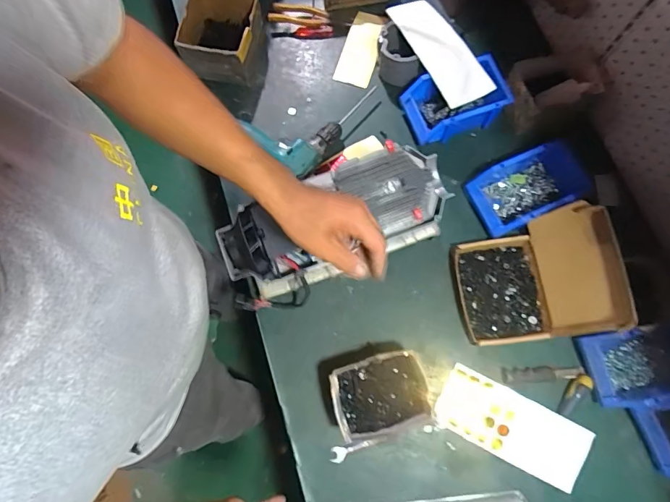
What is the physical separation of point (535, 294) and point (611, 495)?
0.34 meters

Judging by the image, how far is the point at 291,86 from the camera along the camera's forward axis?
34.12 inches

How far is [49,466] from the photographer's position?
23.4cm

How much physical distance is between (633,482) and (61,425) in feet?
2.73

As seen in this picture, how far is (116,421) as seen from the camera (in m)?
0.28

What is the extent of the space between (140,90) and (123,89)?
0.02 metres

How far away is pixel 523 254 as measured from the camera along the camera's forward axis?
0.75 meters

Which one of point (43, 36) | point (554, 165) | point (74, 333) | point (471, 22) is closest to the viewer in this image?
point (74, 333)

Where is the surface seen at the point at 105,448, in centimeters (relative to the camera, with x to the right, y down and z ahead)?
(-15.7, 13.5, 28.0)

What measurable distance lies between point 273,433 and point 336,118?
1.04 m

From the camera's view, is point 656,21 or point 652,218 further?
point 652,218

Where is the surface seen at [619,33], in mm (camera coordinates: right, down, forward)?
(488, -372, 699)

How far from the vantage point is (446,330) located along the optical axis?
2.379ft

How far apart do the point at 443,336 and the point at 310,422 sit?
27.6 centimetres

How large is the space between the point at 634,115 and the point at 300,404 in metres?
0.77

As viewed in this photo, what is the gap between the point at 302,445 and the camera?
2.282 feet

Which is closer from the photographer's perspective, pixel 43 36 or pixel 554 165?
pixel 43 36

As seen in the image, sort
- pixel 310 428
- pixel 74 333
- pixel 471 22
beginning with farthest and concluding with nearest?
pixel 471 22, pixel 310 428, pixel 74 333

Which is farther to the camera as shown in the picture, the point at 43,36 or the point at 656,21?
the point at 656,21

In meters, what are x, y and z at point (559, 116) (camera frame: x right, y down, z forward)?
(0.425, -0.254, 0.773)

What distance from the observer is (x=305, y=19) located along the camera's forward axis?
891 millimetres

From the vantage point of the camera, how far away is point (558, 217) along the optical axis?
2.185ft

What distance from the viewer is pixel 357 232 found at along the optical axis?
435 mm
